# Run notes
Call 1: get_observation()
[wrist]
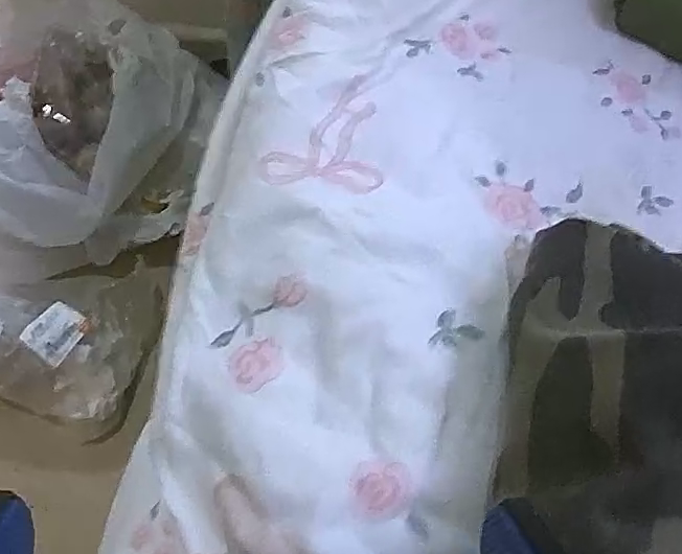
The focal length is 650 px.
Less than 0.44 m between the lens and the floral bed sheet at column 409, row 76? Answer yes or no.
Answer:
Yes.
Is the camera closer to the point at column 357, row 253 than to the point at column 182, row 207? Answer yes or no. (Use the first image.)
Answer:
Yes.
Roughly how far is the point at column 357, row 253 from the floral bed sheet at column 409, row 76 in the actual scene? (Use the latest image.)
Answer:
Approximately 0.093 m.
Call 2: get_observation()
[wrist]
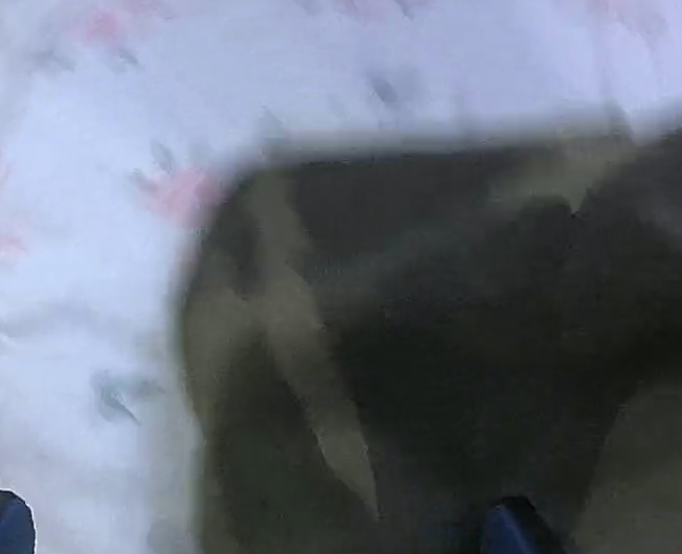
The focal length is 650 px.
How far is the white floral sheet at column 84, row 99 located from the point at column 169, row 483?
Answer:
I get 0.139 m.
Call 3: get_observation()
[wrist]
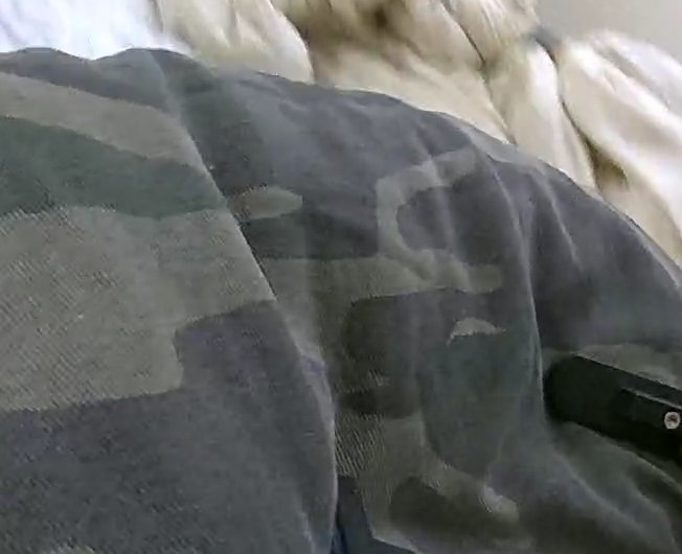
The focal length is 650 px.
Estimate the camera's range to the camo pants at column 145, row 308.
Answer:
It's 0.091 m away.
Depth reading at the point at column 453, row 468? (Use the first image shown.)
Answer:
It's about 0.200 m away.
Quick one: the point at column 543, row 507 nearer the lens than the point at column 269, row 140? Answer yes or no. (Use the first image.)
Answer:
Yes.
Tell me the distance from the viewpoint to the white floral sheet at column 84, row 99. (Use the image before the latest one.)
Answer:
Roughly 0.211 m from the viewpoint.
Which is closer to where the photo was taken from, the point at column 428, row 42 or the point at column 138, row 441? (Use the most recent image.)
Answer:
The point at column 138, row 441 is nearer.
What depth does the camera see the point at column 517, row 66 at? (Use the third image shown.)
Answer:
I'd say 0.935 m.
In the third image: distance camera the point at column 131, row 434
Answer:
0.076 m from the camera.
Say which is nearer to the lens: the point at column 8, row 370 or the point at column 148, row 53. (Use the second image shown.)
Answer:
the point at column 8, row 370
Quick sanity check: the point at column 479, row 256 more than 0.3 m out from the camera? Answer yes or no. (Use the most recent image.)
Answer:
No.
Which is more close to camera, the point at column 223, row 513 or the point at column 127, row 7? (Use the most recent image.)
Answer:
The closer one is the point at column 223, row 513.
